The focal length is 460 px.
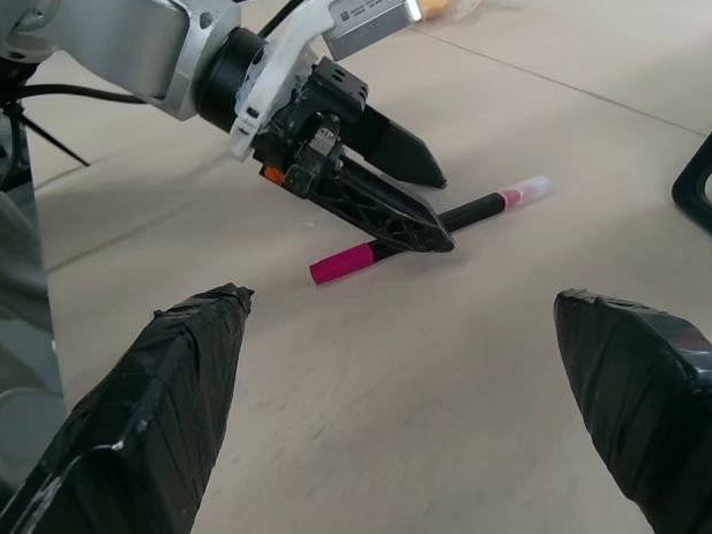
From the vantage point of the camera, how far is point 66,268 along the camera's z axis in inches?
10.03

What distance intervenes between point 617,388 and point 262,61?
0.576 feet

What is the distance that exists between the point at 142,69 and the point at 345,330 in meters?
0.143

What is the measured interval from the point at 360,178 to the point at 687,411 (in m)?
0.162

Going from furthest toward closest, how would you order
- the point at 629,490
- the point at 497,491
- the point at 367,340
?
the point at 367,340 → the point at 497,491 → the point at 629,490

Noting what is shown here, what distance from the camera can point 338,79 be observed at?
20.7 cm

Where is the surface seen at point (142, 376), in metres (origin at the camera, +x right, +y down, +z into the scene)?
(-0.029, 0.015, 0.062)

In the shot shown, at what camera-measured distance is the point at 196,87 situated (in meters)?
0.202

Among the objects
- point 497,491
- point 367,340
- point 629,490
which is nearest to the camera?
point 629,490

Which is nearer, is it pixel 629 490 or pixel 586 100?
pixel 629 490

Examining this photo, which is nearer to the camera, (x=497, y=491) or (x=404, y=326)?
(x=497, y=491)

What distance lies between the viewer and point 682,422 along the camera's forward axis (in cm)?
6.2

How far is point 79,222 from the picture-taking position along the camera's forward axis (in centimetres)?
28.6

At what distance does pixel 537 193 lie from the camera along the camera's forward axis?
0.838 feet

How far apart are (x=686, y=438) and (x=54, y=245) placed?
1.023 feet

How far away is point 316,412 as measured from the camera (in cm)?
17.4

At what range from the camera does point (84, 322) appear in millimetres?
223

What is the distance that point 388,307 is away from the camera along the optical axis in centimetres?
20.6

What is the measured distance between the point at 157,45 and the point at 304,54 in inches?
2.42

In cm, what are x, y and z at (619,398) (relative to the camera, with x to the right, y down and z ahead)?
(4.4, 2.2, 7.5)

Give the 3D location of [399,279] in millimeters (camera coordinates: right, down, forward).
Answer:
(21, 6, 217)

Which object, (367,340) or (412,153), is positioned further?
(412,153)

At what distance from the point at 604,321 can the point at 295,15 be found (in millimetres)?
162
